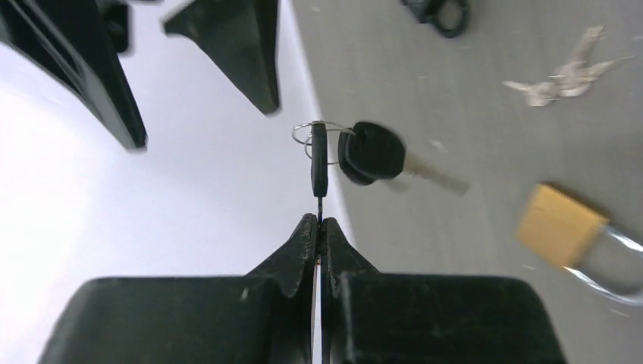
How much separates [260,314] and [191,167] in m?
0.631

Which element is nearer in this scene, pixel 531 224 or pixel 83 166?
pixel 531 224

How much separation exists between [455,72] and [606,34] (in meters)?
0.136

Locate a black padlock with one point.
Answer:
(440,7)

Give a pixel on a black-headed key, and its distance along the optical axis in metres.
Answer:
(320, 161), 0.119 metres

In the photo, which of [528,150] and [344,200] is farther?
[344,200]

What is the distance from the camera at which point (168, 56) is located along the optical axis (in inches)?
23.92

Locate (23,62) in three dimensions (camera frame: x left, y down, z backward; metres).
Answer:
(0.492, -0.201, -0.538)

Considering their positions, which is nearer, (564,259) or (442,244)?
(564,259)

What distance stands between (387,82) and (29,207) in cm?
60.8

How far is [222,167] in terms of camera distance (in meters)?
0.638

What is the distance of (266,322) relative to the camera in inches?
1.53

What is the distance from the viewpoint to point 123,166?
581 mm

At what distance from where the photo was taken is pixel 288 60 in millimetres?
686

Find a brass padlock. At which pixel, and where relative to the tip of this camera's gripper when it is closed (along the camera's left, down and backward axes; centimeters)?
(560, 224), offset (-19.7, 1.5, -11.4)

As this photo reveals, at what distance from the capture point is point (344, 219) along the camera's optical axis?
72.3 centimetres

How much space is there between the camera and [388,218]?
556 mm

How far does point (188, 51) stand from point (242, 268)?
0.430m

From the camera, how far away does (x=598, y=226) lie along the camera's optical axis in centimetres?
24.0

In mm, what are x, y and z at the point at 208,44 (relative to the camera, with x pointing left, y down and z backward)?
(67, -83, -194)
